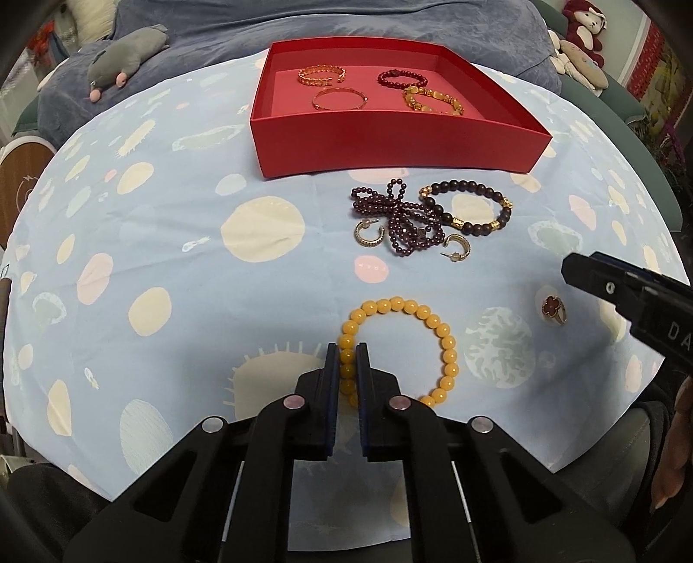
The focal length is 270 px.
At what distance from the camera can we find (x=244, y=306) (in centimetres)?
13.6

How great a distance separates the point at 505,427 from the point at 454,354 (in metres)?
0.055

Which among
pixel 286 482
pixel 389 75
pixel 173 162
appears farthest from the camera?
pixel 389 75

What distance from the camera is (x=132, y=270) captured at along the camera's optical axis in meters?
0.142

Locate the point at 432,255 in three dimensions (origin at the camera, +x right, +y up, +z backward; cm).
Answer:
(5.1, 1.6, -15.5)

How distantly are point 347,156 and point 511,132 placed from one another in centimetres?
13.2

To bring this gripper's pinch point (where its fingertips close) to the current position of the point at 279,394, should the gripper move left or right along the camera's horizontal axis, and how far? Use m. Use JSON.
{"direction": "left", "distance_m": 0.032}

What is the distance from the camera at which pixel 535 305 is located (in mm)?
143

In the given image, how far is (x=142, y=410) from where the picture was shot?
0.346ft

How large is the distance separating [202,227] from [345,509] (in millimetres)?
186

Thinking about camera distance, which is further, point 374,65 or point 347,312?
point 374,65

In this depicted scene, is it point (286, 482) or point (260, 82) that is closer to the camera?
point (286, 482)

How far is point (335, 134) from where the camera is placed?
0.491 feet

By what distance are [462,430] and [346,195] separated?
0.151 meters

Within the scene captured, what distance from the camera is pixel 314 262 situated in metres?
0.149

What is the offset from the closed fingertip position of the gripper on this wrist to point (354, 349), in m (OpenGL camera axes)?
(0.004, 0.001, 0.002)

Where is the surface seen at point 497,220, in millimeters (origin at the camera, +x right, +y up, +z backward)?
(107, 43, -165)

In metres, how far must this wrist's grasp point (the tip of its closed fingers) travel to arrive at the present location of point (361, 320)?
0.017

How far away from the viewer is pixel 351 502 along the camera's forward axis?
0.095 metres

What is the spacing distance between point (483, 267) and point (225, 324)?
0.156 m

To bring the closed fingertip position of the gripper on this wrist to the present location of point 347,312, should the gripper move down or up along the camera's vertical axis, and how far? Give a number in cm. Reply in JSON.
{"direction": "up", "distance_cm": 1.9}

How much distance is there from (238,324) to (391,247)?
0.097 m

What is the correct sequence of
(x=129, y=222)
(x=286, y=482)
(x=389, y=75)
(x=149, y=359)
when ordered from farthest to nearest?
1. (x=389, y=75)
2. (x=129, y=222)
3. (x=149, y=359)
4. (x=286, y=482)

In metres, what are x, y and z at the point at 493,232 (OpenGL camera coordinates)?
(0.103, 0.034, -0.165)

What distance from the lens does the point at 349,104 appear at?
0.745 ft

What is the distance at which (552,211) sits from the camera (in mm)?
181

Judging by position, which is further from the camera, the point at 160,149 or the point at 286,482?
the point at 160,149
